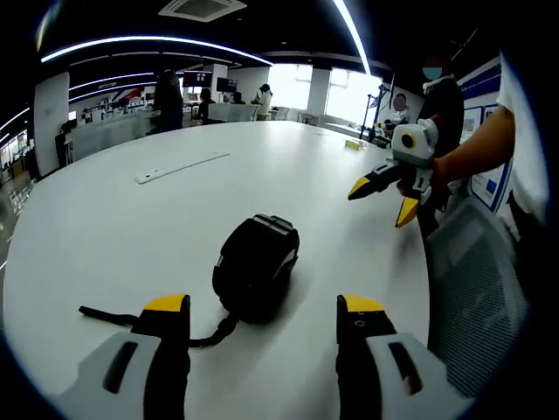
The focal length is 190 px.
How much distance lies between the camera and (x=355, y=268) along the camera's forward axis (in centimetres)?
22.1

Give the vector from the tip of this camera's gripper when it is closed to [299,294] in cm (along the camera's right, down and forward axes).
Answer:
(2.6, 2.9, 6.7)

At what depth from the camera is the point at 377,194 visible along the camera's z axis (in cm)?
44.9

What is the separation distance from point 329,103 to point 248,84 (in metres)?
3.259

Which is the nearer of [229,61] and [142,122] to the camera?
[142,122]

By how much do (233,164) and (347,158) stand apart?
0.512 meters

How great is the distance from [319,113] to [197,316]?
6156mm

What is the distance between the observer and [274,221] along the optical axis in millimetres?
149

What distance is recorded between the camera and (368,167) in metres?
0.684

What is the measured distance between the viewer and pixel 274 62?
198.18 inches

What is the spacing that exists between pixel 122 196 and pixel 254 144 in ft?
1.708

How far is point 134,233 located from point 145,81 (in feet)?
23.804

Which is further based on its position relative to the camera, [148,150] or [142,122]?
[142,122]

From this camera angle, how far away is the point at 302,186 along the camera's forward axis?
0.408m

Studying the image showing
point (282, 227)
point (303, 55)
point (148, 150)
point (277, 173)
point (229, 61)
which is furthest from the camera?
point (229, 61)

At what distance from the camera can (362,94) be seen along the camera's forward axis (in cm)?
424.5

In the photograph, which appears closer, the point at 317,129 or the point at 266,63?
the point at 317,129

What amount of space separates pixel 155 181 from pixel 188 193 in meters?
0.112

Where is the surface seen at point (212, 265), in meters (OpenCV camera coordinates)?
(-0.069, 0.061, 0.200)

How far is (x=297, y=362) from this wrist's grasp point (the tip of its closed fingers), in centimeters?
7.3

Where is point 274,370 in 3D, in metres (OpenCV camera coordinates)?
(0.002, 0.131, 0.112)

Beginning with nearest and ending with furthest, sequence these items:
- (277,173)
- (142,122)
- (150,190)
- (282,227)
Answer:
(282,227), (150,190), (277,173), (142,122)

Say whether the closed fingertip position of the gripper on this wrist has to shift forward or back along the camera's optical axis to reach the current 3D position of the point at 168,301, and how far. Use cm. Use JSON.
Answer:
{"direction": "back", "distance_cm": 3.2}

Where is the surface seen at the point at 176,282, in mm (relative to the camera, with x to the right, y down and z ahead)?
(-103, 75, 171)

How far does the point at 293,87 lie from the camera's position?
17.042ft

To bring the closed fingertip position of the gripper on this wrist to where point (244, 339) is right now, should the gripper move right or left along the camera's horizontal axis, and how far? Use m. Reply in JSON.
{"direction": "left", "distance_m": 0.028}

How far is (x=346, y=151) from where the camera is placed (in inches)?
34.21
